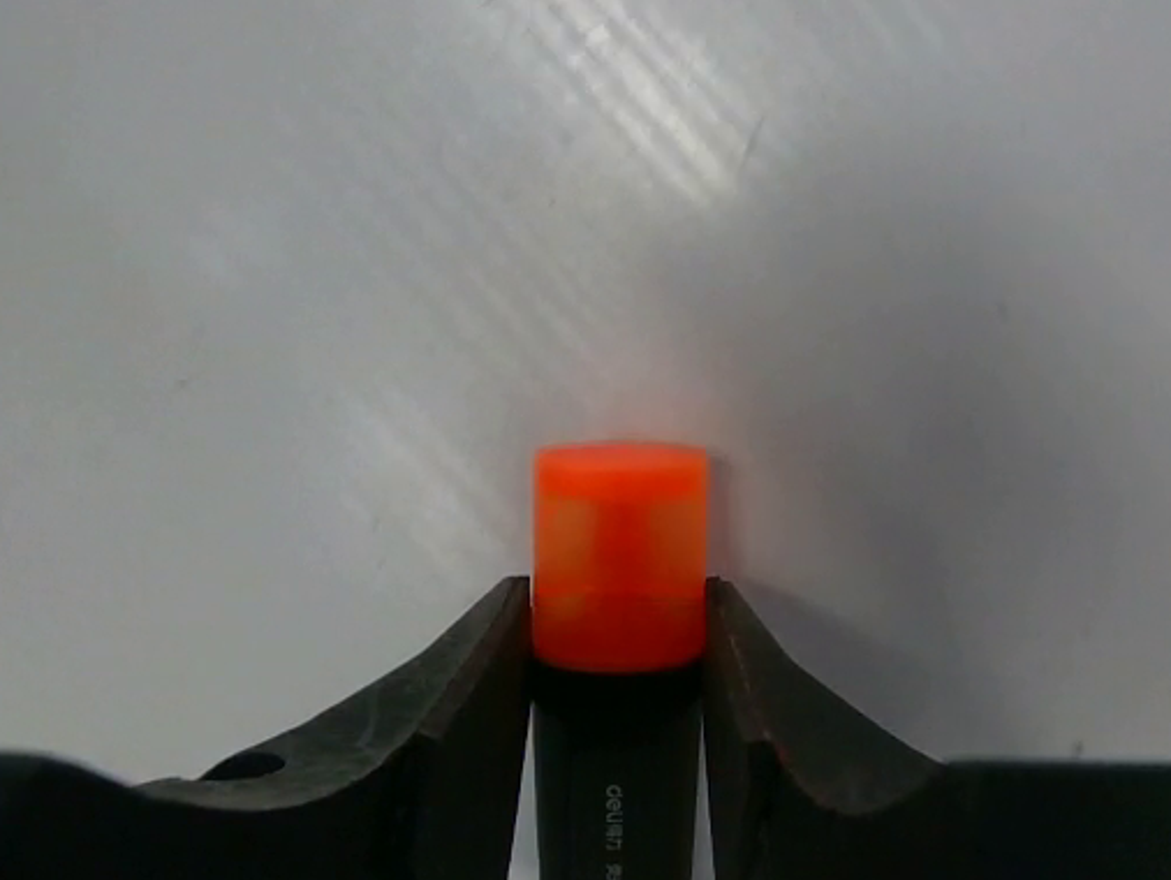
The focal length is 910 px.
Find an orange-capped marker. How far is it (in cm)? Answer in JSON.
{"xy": [619, 503], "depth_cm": 13.0}
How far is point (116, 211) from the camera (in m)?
0.151
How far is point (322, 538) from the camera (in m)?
0.162
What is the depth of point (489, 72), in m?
0.138
